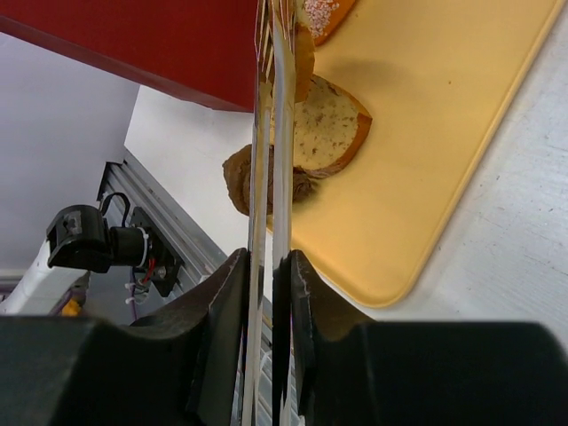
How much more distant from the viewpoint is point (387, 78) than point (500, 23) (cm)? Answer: 5.8
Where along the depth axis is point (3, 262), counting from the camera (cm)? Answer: 72.8
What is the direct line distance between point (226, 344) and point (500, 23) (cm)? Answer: 26.1
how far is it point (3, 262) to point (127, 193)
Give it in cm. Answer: 31.4
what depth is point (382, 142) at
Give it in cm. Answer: 28.2
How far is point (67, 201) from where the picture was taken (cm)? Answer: 75.5
